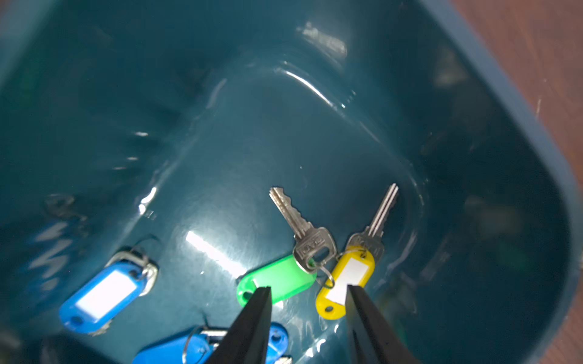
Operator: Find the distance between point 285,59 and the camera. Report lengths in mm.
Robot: 105 mm
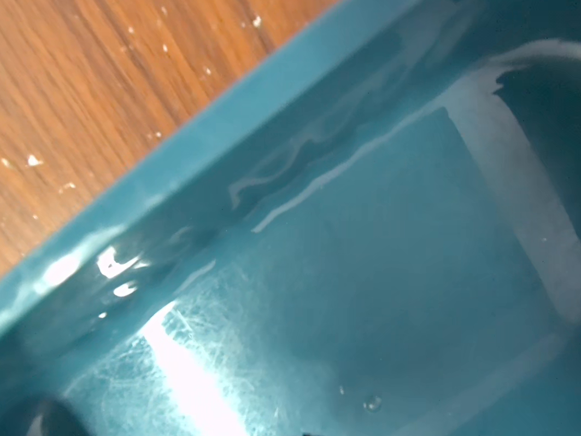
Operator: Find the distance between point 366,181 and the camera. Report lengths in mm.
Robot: 116 mm
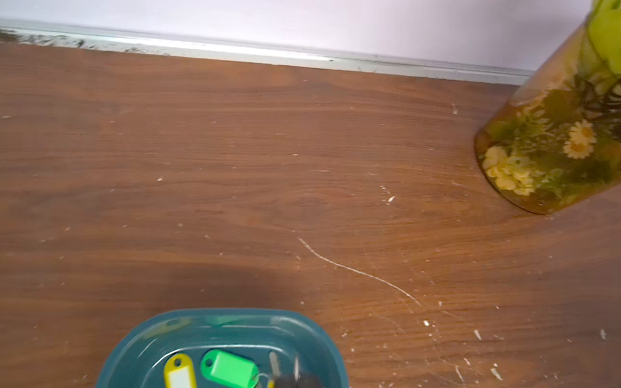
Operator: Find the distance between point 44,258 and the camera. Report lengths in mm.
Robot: 261 mm
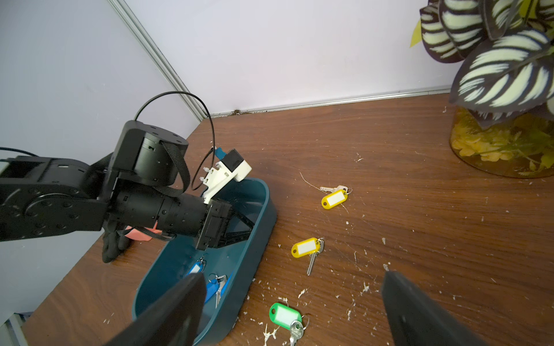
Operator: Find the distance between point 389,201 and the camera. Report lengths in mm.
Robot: 323 mm
